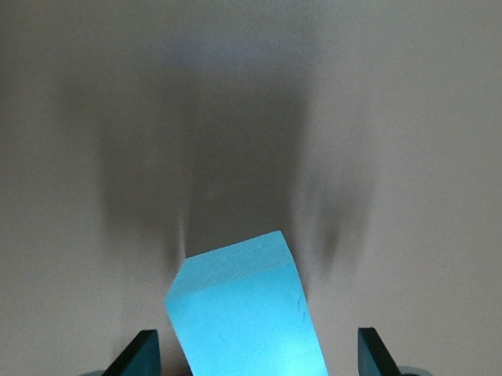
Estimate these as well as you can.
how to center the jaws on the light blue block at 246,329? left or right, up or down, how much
0.5 cm left and 0.9 cm up to line up with the light blue block at 246,329.
